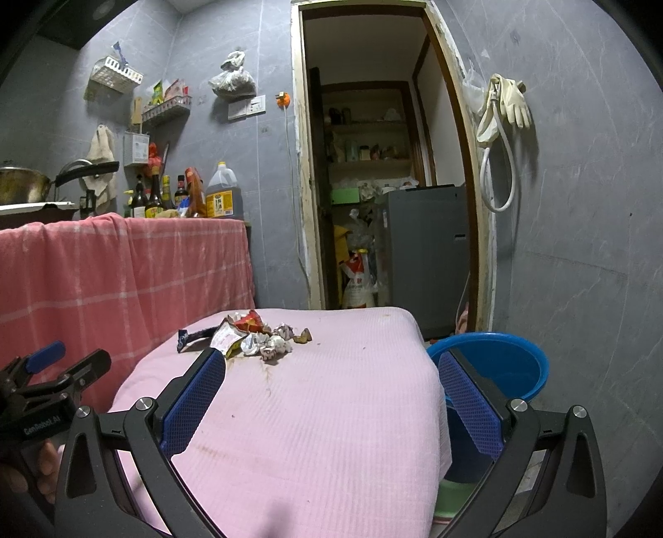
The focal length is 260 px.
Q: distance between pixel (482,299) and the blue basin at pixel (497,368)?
roughly 54.5cm

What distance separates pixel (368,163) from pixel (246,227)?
roughly 152.2cm

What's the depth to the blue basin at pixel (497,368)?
roughly 46.7cm

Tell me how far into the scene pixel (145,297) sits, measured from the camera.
roughly 39.2cm

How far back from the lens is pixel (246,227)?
roughly 94.3cm

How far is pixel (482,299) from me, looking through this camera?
roughly 93.2cm

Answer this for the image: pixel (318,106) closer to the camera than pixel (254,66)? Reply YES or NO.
NO

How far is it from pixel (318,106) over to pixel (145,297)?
roughly 182.2cm

